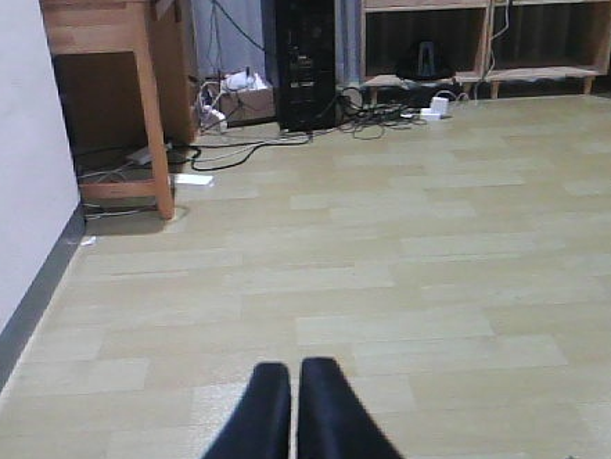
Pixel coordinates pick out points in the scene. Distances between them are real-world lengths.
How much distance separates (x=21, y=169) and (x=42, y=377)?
0.51 metres

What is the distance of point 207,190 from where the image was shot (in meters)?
2.50

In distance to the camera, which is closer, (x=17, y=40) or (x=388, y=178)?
(x=17, y=40)

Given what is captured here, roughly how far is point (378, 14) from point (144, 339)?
2.38m

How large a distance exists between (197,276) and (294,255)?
0.964 ft

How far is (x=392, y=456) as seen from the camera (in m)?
0.08

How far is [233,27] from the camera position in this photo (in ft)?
11.40

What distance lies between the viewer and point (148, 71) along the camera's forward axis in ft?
6.82

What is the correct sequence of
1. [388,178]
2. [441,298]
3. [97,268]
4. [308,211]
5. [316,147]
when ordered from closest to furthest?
[441,298] → [97,268] → [308,211] → [388,178] → [316,147]

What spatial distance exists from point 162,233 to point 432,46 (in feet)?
5.76

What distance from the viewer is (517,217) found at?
2.24 m

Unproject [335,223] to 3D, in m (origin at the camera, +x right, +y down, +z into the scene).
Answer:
(0.098, -0.017, 2.231)

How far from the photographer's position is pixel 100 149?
9.526 feet

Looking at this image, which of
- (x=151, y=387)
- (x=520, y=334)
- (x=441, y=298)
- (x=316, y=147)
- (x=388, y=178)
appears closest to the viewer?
(x=151, y=387)

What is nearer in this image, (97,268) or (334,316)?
(334,316)

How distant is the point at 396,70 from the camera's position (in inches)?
134.27

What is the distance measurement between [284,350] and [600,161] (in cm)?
163.2

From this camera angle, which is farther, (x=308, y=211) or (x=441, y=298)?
(x=308, y=211)

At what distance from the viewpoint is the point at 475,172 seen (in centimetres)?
258.2

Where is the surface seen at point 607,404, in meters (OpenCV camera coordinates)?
(0.623, 0.361, 1.443)

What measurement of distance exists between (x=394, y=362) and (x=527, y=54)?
256.8 centimetres

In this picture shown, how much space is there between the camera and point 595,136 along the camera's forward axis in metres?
2.88

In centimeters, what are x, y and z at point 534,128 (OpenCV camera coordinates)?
(98.2, -43.4, 300.2)
